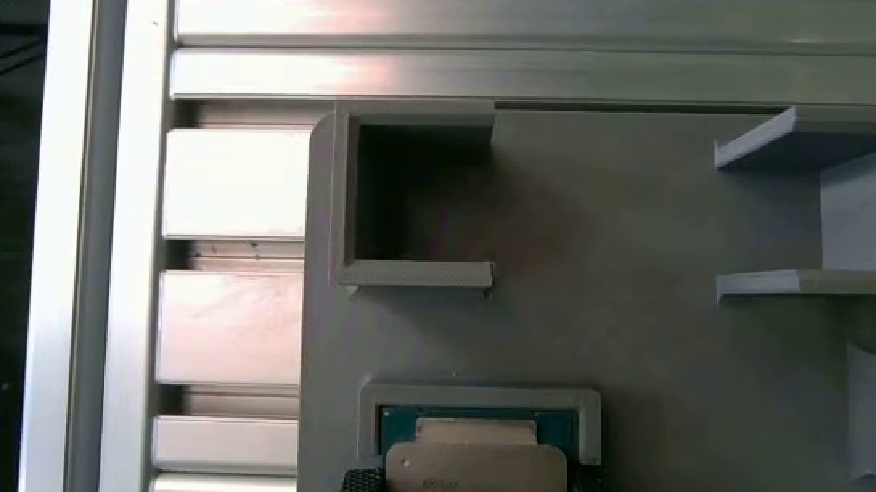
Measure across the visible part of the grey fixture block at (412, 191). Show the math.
Real size: about 3.8 cm
Edge pixels: (412, 102), (412, 285)
Apparent size = 285 - 102 = 183 px
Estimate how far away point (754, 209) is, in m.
0.17
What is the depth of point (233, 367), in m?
0.17
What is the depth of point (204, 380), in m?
0.17
